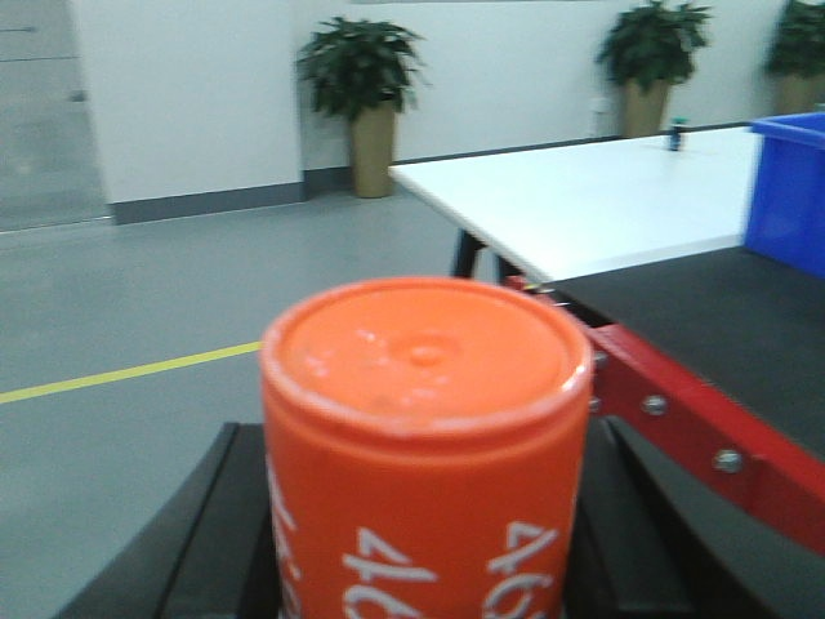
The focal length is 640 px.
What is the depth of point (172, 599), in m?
0.072
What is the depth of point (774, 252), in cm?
84.3
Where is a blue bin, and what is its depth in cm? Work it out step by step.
Position in the image: (786, 187)
Endpoints: (784, 116), (784, 262)
Apparent size = 262 - 116 = 146 px
Actual size ≈ 19.2 cm
Depth = focal length × actual size / apparent size = 640 × 19.2 / 146 = 84.2 cm
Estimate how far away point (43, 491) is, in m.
1.778
